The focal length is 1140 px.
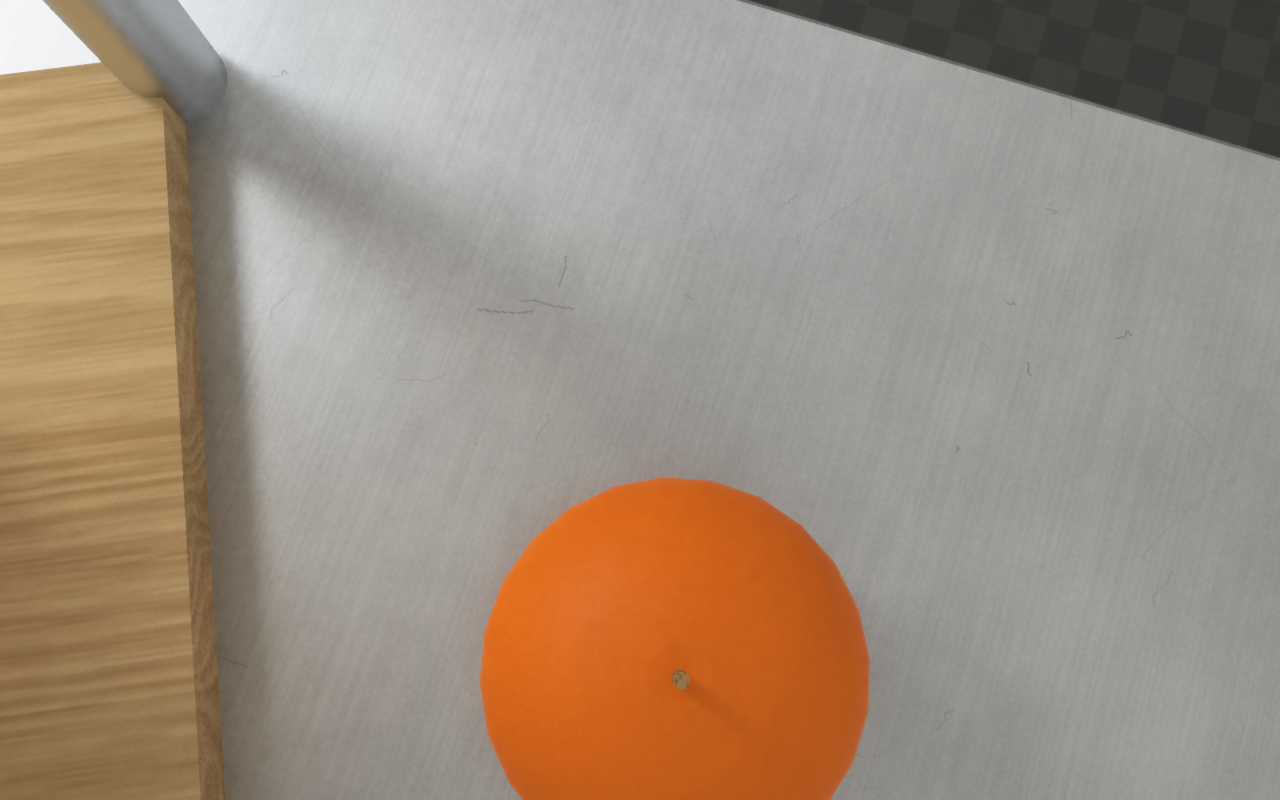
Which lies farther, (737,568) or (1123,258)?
(1123,258)

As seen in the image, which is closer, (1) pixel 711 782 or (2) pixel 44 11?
(1) pixel 711 782

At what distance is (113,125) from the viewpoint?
25.0 centimetres

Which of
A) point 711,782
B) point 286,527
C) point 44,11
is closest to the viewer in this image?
point 711,782

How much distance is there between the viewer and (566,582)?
18.6 centimetres

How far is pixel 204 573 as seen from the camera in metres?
0.239

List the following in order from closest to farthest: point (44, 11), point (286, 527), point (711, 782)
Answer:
point (711, 782)
point (286, 527)
point (44, 11)

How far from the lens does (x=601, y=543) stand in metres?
0.189

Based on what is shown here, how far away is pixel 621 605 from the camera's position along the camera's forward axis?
0.592 ft

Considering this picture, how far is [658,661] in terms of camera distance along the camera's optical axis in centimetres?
17.7

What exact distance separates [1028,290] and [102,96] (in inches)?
8.25

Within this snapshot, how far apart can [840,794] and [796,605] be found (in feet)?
0.232

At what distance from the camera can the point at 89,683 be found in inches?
8.92

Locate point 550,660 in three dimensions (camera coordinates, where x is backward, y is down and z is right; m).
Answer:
(-0.182, 0.042, -0.014)

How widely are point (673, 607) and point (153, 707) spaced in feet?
0.377

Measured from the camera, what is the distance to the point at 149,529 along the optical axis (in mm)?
233

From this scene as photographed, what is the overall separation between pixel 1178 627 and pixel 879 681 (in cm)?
6.4

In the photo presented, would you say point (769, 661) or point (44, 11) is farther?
point (44, 11)

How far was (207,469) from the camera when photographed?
0.814ft

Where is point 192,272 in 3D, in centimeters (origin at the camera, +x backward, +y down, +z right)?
(-25.6, -2.9, -10.0)

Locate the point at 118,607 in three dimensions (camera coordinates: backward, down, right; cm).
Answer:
(-23.0, 4.2, -10.5)

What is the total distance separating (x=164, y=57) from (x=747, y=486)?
15.3 centimetres

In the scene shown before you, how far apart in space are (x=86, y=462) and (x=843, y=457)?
0.521ft
